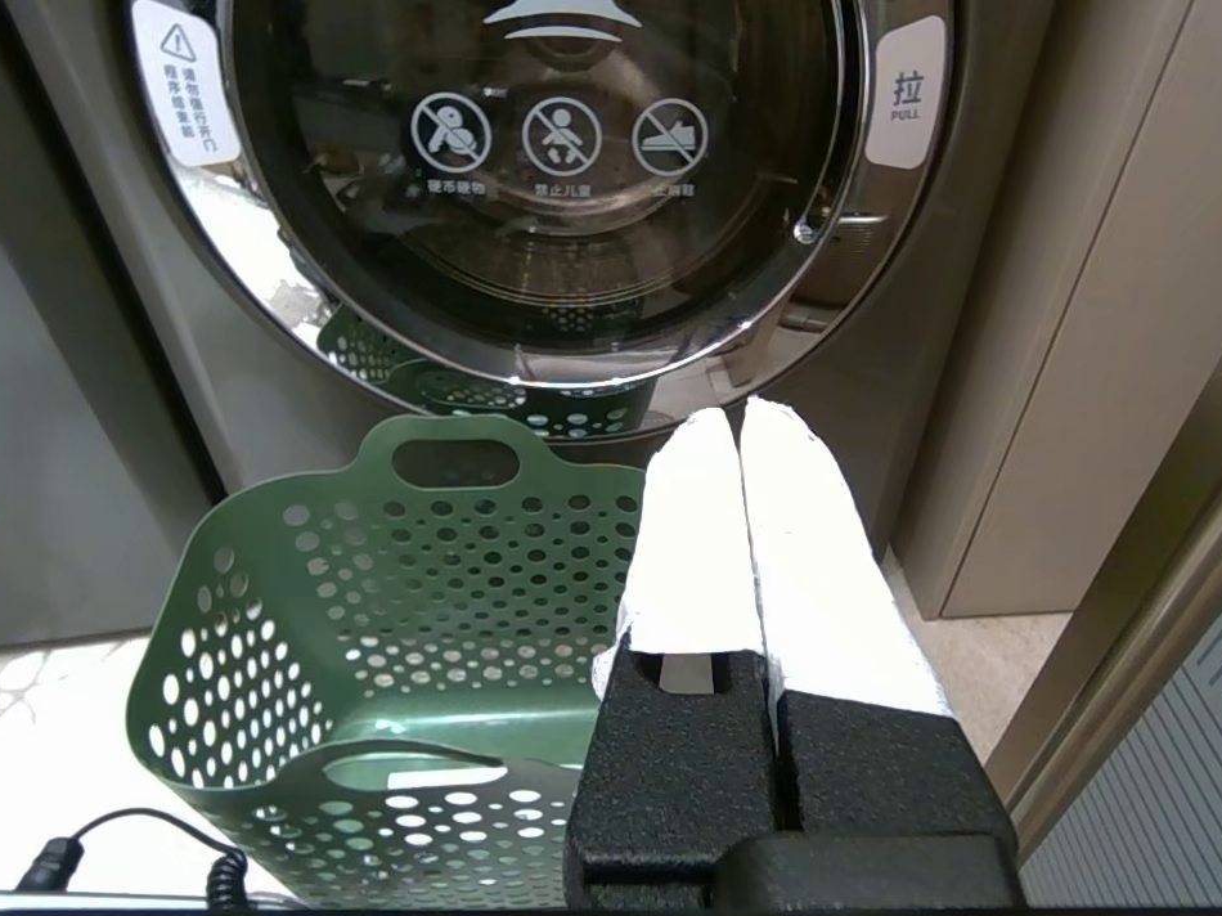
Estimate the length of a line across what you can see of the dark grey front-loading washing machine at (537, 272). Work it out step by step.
Actual size ≈ 65.5 cm
Edges: (133, 272), (969, 272)
Size in pixels = 969 - 133 = 836 px
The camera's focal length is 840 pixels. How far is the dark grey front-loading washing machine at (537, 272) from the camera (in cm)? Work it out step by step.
Depth = focal length * actual size / size in pixels = 840 * 65.5 / 836 = 65.8 cm
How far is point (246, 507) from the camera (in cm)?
66.2
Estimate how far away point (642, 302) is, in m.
0.66
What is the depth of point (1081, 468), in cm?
81.0
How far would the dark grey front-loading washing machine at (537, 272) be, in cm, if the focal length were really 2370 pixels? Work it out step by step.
Depth = focal length * actual size / size in pixels = 2370 * 65.5 / 836 = 185.7 cm
